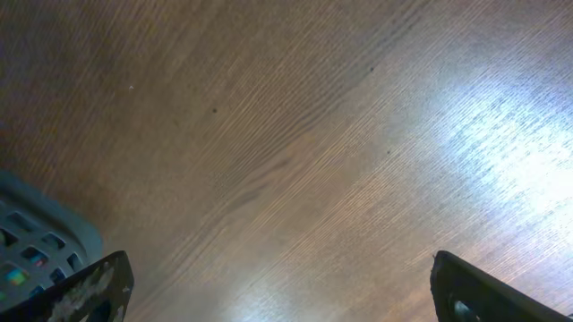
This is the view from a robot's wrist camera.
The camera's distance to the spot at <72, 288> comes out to 6.9 centimeters.
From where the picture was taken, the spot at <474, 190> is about 29.1 centimeters away.
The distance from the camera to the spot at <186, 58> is 26.0 centimeters.
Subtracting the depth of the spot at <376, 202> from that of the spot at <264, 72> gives -4.1 centimeters.
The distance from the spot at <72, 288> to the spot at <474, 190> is 33.0 centimeters.
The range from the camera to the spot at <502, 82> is 25.3 centimeters.
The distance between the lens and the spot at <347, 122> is 27.3 centimeters.
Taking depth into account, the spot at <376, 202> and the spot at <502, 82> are 15.6 centimeters apart.
